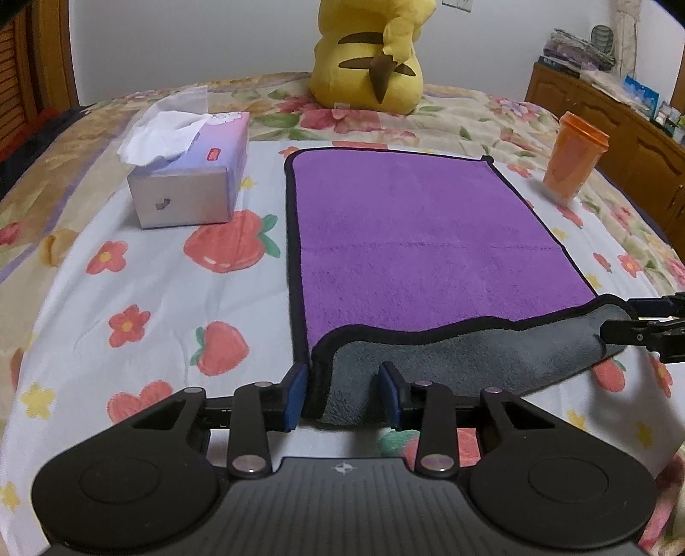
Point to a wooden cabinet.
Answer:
[600, 107]

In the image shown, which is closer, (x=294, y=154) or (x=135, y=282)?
(x=135, y=282)

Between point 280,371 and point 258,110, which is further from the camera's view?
point 258,110

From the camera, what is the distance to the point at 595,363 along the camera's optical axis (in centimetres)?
20.3

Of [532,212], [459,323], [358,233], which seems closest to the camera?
[459,323]

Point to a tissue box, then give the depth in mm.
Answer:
[193, 184], 223 mm

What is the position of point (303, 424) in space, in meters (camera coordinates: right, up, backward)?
(-0.023, -0.068, -0.157)

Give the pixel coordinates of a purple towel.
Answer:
(420, 240)

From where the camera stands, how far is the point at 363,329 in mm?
172

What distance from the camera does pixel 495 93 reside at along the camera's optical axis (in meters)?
1.450

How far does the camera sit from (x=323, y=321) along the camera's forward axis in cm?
19.8

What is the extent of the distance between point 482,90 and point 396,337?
190.7cm

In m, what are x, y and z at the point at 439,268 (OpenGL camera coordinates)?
(0.074, 0.022, -0.246)

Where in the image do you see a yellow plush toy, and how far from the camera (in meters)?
(368, 56), 0.469 meters

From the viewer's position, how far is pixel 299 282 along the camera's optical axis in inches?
8.52

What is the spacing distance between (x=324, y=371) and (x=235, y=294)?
0.093 metres

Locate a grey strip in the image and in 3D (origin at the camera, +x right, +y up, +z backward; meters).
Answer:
(450, 364), at (0.058, -0.038, -0.170)

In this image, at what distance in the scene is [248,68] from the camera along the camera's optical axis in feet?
3.914

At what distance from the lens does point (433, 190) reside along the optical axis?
0.330m

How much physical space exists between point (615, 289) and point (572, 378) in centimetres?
18.0

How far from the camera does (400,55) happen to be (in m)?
0.452

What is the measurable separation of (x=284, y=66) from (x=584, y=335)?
1.603 meters
